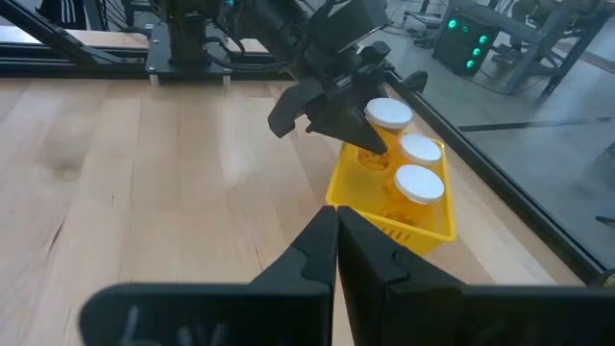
### Should the operator aim the camera further right or left to push the white cap at 419,184 out of the frame sooner?
1: right
2: left
2

### Would the white cap at 419,184 be cut away before the middle if you cropped the photo bit by bit from its left side?
1: no
2: yes
1

